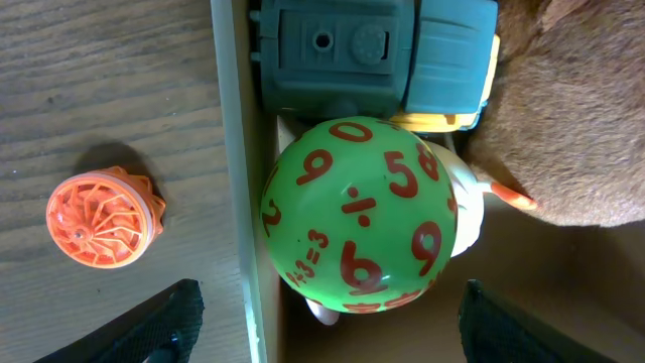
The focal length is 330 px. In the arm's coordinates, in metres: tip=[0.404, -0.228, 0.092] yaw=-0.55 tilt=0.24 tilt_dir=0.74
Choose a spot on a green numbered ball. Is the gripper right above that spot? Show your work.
Green numbered ball: pixel (358, 216)
Going straight down, the gripper lands at: (321, 297)
Error right in the image ≈ 0.010 m
Error up in the image ≈ 0.025 m
Image right, in the arm's axes = (cos(yaw), sin(yaw)) = (cos(-0.55), sin(-0.55)) = (0.853, -0.523)
Image up, in the arm's axes = (-sin(yaw), cos(yaw)) = (0.523, 0.853)
Move = error right · image right + error up · image up = 0.010 · (0.853, -0.523) + 0.025 · (0.523, 0.853) = (0.022, 0.016) m
Target = tip + move = (0.404, -0.228) + (0.022, 0.016) = (0.426, -0.212) m
Distance to move = √(0.022² + 0.016²) = 0.027 m
Lined up (within 0.02 m)? 0.027 ≥ 0.02, so no
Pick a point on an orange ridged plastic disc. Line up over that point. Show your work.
Orange ridged plastic disc: pixel (104, 216)
Going straight down, the gripper lands at: (321, 297)
Error right in the image ≈ -0.105 m
Error up in the image ≈ 0.000 m
Image right, in the arm's axes = (cos(yaw), sin(yaw)) = (cos(-0.55), sin(-0.55)) = (0.853, -0.523)
Image up, in the arm's axes = (-sin(yaw), cos(yaw)) = (0.523, 0.853)
Move = error right · image right + error up · image up = -0.105 · (0.853, -0.523) + 0.000 · (0.523, 0.853) = (-0.090, 0.055) m
Target = tip + move = (0.404, -0.228) + (-0.090, 0.055) = (0.314, -0.173) m
Distance to move = √((-0.090)² + 0.055²) = 0.105 m
Lined up before the move (within 0.02 m)? 0.105 ≥ 0.02, so no
